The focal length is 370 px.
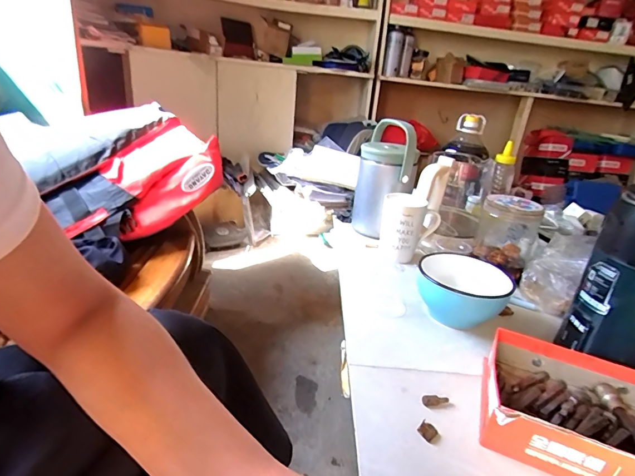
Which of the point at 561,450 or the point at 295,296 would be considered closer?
the point at 561,450

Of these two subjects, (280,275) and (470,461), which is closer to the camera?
(470,461)

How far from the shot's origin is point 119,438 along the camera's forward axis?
280 mm

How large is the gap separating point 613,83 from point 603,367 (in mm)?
2386

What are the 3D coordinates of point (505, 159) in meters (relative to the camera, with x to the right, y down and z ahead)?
(0.503, -0.211, 1.001)

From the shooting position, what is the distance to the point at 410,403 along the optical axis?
41.5cm

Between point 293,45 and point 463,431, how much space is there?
197.2 centimetres

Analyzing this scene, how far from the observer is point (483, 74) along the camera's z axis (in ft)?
6.679

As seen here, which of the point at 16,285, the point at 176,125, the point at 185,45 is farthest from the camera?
the point at 185,45

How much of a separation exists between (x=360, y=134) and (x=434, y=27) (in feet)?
2.492

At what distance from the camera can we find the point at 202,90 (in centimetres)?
172.4

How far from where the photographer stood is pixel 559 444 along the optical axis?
0.339m

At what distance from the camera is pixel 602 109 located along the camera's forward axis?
2201 millimetres

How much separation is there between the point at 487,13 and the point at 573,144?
0.929 meters

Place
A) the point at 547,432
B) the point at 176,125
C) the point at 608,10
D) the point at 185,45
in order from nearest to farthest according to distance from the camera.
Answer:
the point at 547,432
the point at 176,125
the point at 185,45
the point at 608,10

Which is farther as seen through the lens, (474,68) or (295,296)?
(474,68)

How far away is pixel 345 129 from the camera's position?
1955 mm

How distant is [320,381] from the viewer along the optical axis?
1.015 m

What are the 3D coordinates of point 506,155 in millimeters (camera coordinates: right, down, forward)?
(512, -224, 1011)

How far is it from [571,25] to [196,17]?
216.0 cm

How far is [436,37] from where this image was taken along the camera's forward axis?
191.3cm

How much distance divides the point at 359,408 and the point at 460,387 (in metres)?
0.133

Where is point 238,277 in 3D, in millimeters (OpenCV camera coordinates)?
(-313, 157, 1470)
